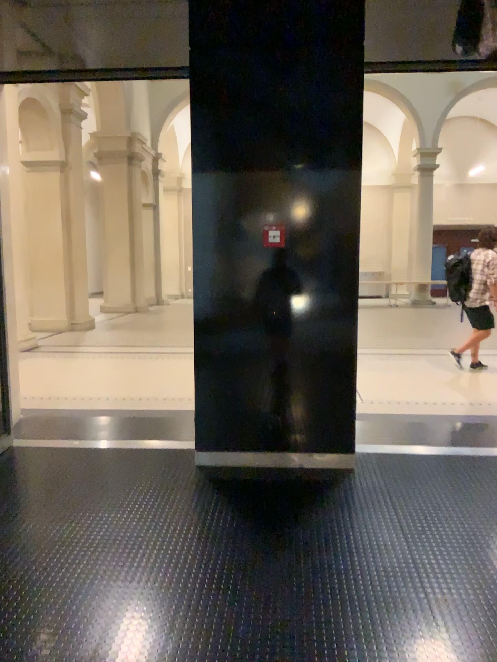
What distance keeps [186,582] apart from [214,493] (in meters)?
0.84

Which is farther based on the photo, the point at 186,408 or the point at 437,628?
the point at 186,408

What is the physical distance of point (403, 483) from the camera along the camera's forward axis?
3299 millimetres

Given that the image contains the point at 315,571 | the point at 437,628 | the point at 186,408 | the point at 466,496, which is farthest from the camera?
the point at 186,408

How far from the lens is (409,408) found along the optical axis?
4.70 meters

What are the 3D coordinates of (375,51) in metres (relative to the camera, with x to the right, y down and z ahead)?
(0.82, -1.80, 3.59)

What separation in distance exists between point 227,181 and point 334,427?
165cm

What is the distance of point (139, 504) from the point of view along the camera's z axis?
10.1ft

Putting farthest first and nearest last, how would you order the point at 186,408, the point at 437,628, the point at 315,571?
the point at 186,408 → the point at 315,571 → the point at 437,628

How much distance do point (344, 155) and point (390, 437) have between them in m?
2.08

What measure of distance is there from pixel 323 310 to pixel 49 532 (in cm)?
195

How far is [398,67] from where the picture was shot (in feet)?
11.7

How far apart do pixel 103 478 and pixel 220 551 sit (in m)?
1.08

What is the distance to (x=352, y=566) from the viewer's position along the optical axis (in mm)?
2480

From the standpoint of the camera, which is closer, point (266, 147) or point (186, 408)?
point (266, 147)

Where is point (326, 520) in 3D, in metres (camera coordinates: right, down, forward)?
(0.40, 1.00, 2.91)

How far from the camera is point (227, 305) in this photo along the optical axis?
3422 mm

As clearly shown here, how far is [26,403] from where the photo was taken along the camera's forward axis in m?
4.60

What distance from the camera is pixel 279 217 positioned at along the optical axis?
335 centimetres

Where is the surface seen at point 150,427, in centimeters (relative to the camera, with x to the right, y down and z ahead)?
(-82, 80, 456)

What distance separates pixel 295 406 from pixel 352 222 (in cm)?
118

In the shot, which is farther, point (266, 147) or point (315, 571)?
point (266, 147)

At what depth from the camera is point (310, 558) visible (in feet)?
8.36
